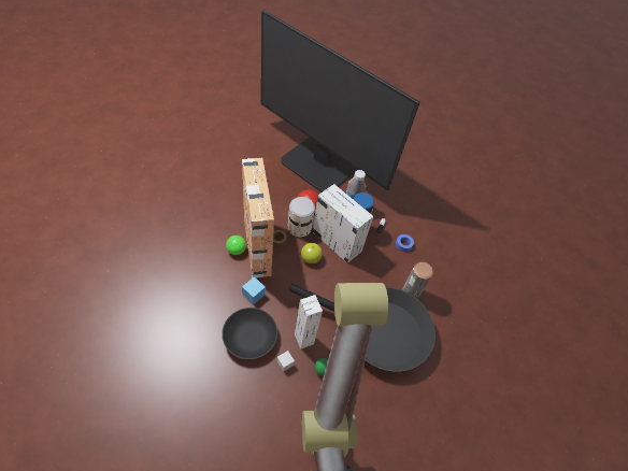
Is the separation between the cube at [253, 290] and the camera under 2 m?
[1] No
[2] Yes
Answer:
[2]
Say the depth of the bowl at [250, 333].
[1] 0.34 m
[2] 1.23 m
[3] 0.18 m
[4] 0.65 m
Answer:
[2]
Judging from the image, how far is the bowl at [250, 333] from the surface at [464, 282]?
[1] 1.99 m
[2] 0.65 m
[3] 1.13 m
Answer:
[2]
